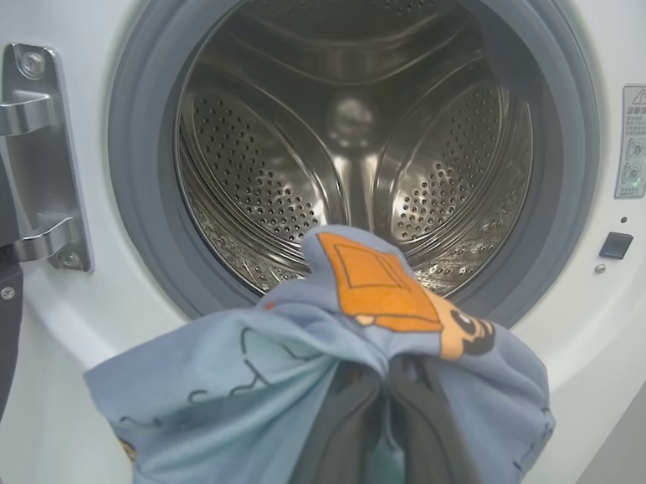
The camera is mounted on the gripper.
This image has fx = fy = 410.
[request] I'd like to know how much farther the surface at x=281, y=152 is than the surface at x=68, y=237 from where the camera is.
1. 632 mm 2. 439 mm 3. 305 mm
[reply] 3.
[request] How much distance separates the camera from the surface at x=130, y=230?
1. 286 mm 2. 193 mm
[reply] 1.
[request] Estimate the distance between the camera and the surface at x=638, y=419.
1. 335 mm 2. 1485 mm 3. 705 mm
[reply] 3.
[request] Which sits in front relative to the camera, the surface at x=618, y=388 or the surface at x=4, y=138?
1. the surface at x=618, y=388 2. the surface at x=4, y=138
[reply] 2.
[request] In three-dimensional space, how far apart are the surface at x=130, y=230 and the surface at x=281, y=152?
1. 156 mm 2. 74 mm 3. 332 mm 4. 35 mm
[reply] 3.
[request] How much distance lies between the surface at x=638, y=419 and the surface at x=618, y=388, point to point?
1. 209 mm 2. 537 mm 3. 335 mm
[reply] 2.
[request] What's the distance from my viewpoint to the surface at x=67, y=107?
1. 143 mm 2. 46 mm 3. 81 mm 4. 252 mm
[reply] 4.
